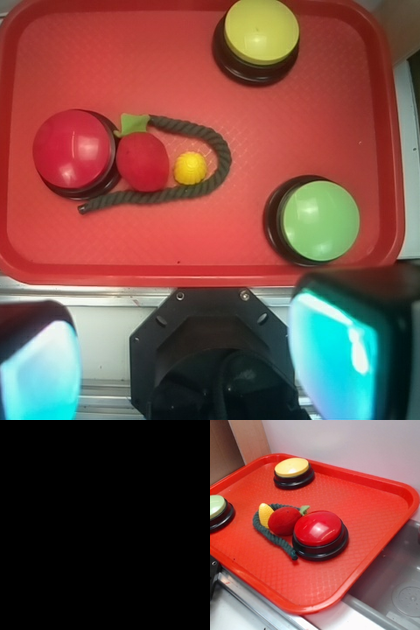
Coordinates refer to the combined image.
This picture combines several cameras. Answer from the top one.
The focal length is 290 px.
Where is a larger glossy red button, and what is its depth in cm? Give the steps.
Position in the image: (73, 151)
Edge pixels: (72, 109), (76, 197)
Apparent size = sqrt((76 - 72)^2 + (197 - 109)^2) = 88 px
Real size ≈ 7.9 cm
Distance = focal length * real size / apparent size = 290 * 7.9 / 88 = 26.0 cm
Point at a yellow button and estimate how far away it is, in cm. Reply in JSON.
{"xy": [261, 31], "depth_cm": 25.6}
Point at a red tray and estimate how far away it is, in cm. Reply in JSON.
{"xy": [185, 249], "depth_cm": 28.1}
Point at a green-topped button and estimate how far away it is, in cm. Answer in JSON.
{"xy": [320, 220], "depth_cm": 24.8}
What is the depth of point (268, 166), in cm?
28.7
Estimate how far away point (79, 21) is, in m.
0.294
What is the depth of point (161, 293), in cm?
27.9
